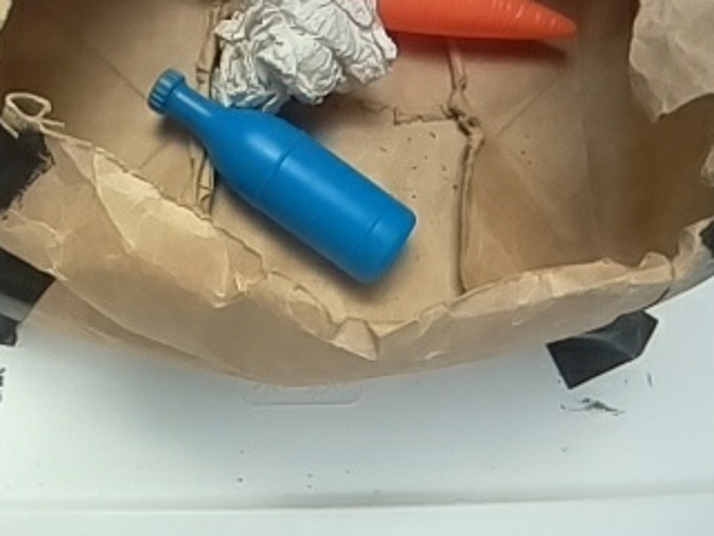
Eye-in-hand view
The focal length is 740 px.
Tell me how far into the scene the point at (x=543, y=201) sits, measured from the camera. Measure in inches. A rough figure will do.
13

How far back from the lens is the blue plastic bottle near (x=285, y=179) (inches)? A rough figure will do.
11

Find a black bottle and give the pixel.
No black bottle in view.

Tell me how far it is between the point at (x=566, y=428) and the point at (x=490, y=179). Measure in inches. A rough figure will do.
4

